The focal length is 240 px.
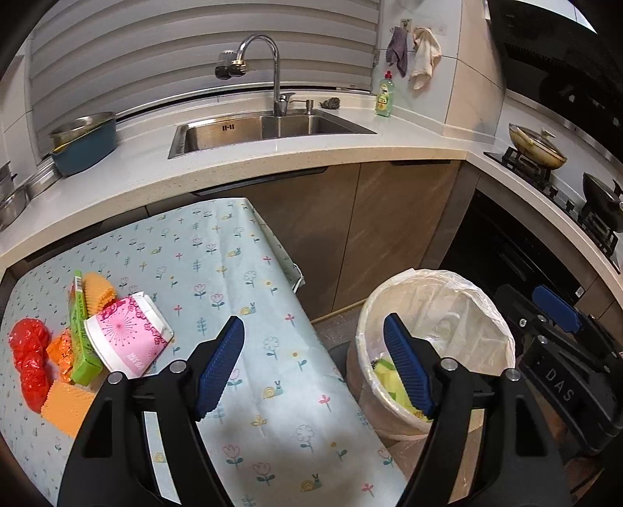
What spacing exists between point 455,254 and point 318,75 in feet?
3.353

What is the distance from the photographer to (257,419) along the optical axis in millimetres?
172

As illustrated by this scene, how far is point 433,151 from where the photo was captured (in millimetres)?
628

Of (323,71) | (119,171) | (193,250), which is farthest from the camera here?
(323,71)

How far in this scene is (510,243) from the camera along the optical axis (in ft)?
2.153

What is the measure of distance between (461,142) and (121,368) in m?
1.161

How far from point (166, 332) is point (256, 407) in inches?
4.87

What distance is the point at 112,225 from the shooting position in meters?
0.360

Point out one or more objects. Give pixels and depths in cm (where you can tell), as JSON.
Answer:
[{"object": "dish soap bottle", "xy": [384, 95], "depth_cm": 84.8}, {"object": "blue pot", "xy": [84, 142]}, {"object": "green wrapper", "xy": [80, 335]}, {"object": "pink paper cup", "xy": [125, 339], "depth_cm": 17.3}, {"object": "bin", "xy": [486, 308], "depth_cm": 29.6}, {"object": "sink", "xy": [268, 130], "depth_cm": 83.8}]

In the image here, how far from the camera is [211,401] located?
0.068 m

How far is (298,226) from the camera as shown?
2.011 ft

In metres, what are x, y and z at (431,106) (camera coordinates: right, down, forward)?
(0.497, -0.610, 0.775)

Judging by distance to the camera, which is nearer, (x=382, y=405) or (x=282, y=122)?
(x=382, y=405)

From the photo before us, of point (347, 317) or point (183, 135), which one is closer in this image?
point (183, 135)

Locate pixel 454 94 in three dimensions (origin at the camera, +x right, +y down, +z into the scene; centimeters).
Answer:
(56.0, -62.2, 66.9)

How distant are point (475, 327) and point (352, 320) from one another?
0.778 metres

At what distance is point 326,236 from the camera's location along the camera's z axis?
2.240 feet

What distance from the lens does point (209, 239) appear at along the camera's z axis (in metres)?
0.345
